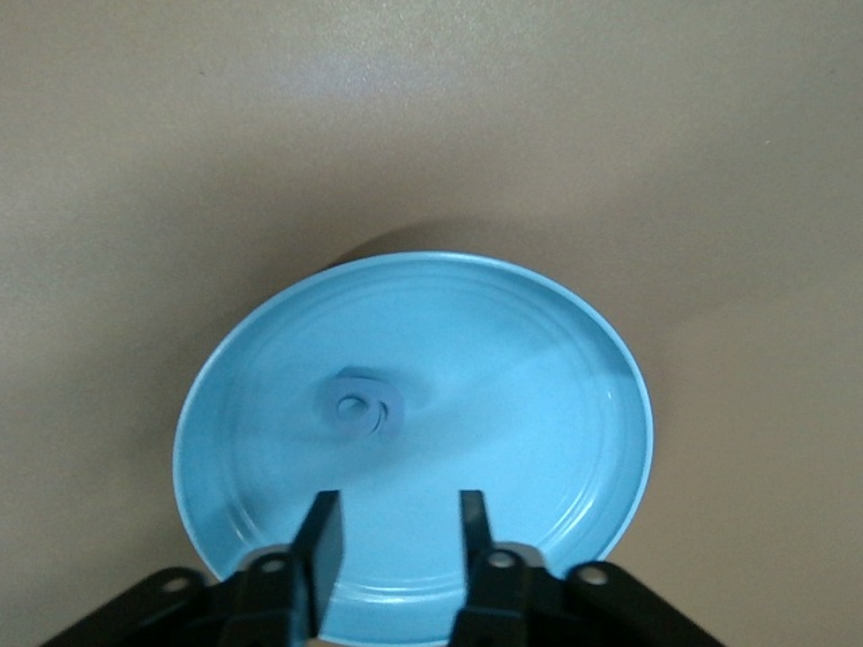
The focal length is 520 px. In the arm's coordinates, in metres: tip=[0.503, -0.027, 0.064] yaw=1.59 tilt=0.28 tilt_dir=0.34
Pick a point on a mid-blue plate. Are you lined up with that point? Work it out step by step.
Mid-blue plate: pixel (593, 337)
Spot straight below the gripper: (393, 411)
Error right in the picture ≈ 0.081 m
Error up in the picture ≈ 0.032 m
Picture right, in the arm's axes = (cos(yaw), sin(yaw)) = (cos(1.59), sin(1.59)) = (-0.019, 1.000)
Picture up, in the arm's axes = (-sin(yaw), cos(yaw)) = (-1.000, -0.019)
Move = error right · picture right + error up · picture up = 0.081 · (-0.019, 1.000) + 0.032 · (-1.000, -0.019) = (-0.034, 0.080) m
Goal = tip + move = (0.503, -0.027) + (-0.034, 0.080) = (0.469, 0.053) m
Distance to move = √((-0.034)² + 0.080²) = 0.087 m
Lined up (within 0.02 m)? 0.087 ≥ 0.02, so no
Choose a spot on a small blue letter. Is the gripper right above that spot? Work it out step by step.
Small blue letter: pixel (362, 405)
Spot straight below the gripper: (393, 411)
Error right in the picture ≈ -0.014 m
Error up in the picture ≈ 0.003 m
Picture right, in the arm's axes = (cos(yaw), sin(yaw)) = (cos(1.59), sin(1.59)) = (-0.019, 1.000)
Picture up, in the arm's axes = (-sin(yaw), cos(yaw)) = (-1.000, -0.019)
Move = error right · picture right + error up · picture up = -0.014 · (-0.019, 1.000) + 0.003 · (-1.000, -0.019) = (-0.003, -0.014) m
Goal = tip + move = (0.503, -0.027) + (-0.003, -0.014) = (0.500, -0.041) m
Distance to move = √((-0.003)² + (-0.014)²) = 0.014 m
Lined up (within 0.02 m)? 0.014 < 0.02, so yes
